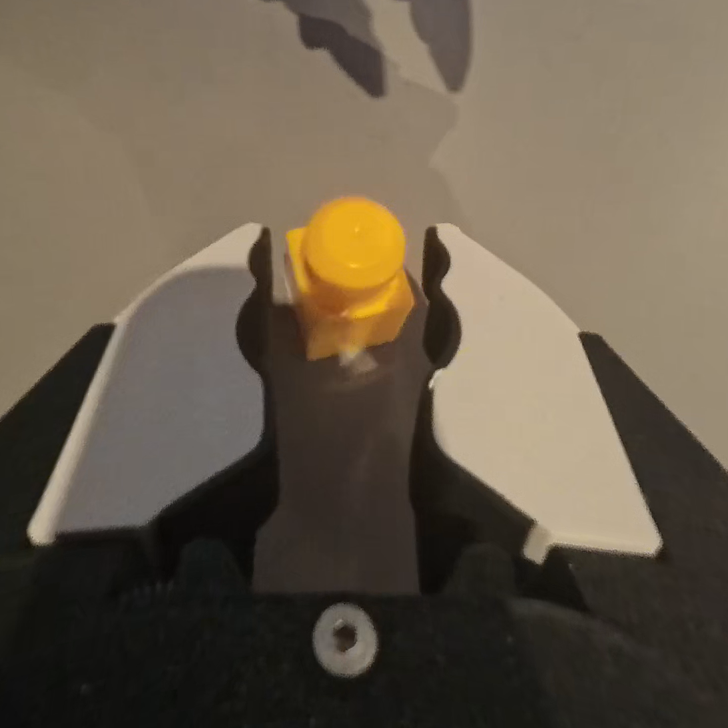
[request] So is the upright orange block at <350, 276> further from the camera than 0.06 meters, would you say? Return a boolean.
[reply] True
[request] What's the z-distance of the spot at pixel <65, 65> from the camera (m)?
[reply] 0.200 meters
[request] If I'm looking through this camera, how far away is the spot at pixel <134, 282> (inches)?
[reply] 7.2 inches
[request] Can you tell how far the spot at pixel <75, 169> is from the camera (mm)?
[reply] 190 millimeters
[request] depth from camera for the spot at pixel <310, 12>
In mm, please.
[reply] 221 millimeters
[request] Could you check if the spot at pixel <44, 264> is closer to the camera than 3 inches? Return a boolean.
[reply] False
